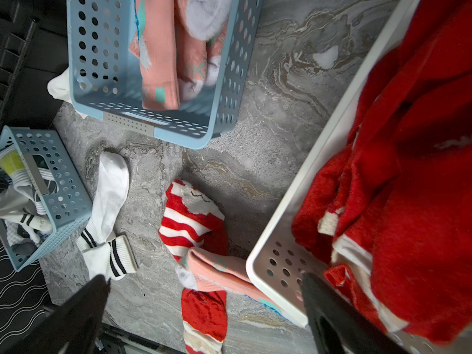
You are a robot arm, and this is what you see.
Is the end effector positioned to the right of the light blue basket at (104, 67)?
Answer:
Yes.
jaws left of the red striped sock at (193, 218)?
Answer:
No.
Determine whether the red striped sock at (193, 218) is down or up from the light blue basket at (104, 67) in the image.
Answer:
Down.
